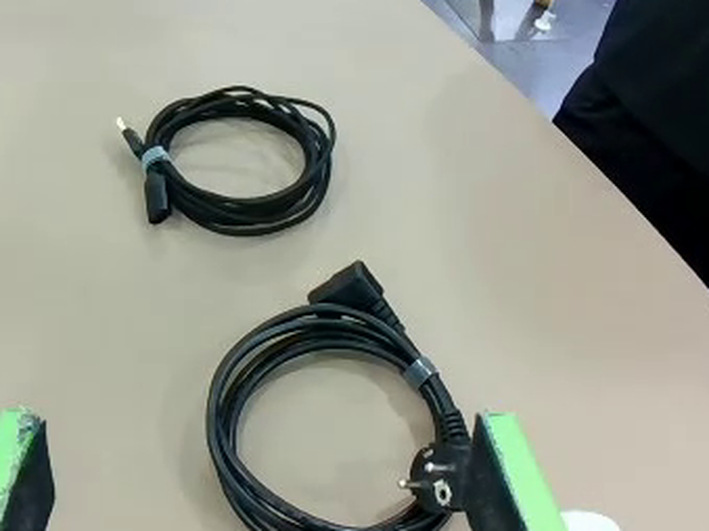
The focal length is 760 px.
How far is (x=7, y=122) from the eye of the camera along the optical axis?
51.5 cm

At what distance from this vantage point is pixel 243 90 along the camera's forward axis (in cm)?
56.0

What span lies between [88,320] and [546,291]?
0.308 metres

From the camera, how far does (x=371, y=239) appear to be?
51.8cm

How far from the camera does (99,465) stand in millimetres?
376

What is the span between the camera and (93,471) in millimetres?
373

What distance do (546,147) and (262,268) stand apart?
0.282 meters

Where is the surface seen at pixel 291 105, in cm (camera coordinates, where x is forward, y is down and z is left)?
(56.0, -12.0, 4.6)

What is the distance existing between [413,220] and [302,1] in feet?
0.929

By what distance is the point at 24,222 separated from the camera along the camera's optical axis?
0.462 m

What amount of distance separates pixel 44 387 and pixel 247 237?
0.168 m

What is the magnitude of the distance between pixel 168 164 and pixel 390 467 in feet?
0.801

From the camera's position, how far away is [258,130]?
0.563 meters

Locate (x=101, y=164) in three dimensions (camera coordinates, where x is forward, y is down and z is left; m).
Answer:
(0.509, -0.071, 0.177)

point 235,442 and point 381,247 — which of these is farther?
point 381,247

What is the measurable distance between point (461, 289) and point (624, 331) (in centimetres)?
12.5

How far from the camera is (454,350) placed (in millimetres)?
475

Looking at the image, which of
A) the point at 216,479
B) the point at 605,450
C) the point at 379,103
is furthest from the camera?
the point at 379,103

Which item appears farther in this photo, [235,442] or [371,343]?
[371,343]

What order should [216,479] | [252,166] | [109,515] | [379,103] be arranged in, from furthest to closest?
1. [379,103]
2. [252,166]
3. [216,479]
4. [109,515]

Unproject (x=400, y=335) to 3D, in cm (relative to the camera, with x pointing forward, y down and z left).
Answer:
(44.4, 4.1, -2.7)

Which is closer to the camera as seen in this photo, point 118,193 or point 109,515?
point 109,515

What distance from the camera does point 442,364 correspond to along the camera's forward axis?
1.532 feet
